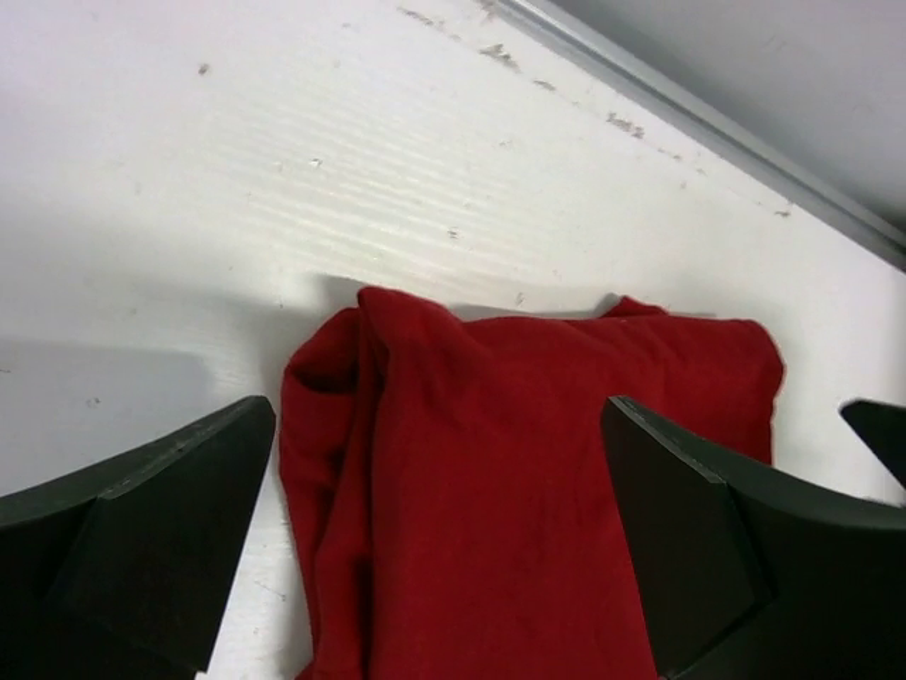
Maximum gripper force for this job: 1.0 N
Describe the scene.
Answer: A folded red cloth lies on a scuffed white surface, with dark gripper fingers reaching in from the lower left and right. A grey metallic-looking strip runs along the upper right, and another dark object pokes in at the right edge.
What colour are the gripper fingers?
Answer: The gripper fingers are black.
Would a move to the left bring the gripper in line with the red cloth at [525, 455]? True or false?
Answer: false
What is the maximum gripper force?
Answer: The maximum gripper force is 1.0 N.
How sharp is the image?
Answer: Slightly soft and grainy.
